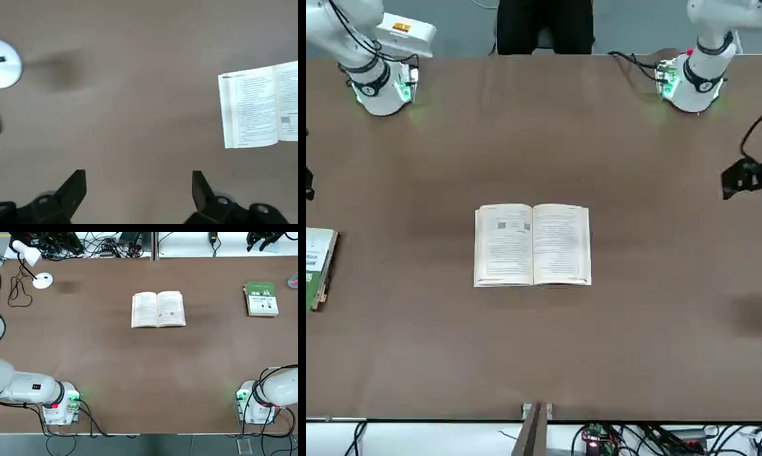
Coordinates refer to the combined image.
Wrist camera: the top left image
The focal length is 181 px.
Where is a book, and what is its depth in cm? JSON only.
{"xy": [258, 106], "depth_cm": 53.4}
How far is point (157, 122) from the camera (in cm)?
57.5
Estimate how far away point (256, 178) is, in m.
0.609
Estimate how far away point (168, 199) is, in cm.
61.7
